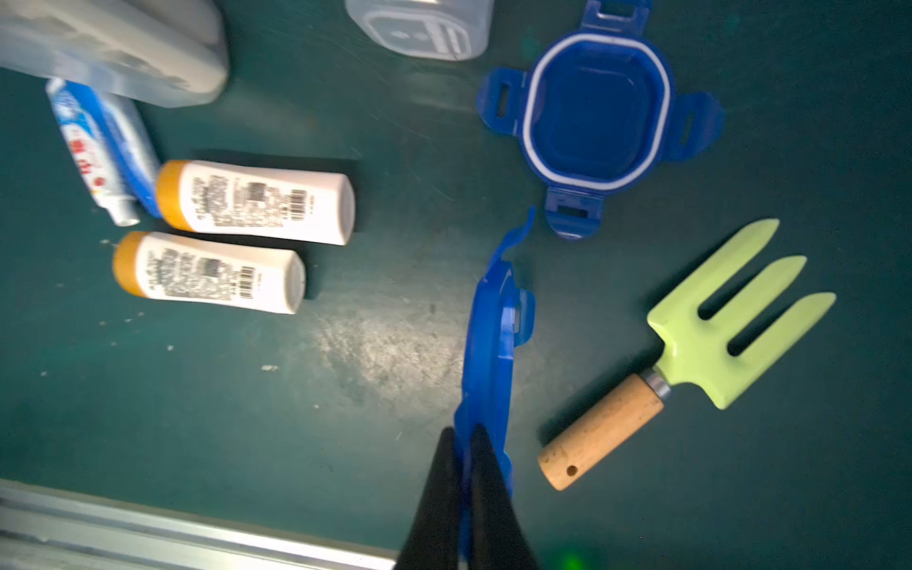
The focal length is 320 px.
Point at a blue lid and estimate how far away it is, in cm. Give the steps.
Position in the image: (593, 113)
Edges: (551, 46), (645, 173)
Apparent size = sqrt((645 - 551)^2 + (173 - 46)^2) = 158 px
Actual size ≈ 8.5 cm
Depth = focal length * actual size / apparent size = 320 * 8.5 / 158 = 17.2 cm
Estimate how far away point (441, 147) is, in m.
0.199
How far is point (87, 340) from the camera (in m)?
0.240
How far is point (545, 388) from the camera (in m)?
0.212
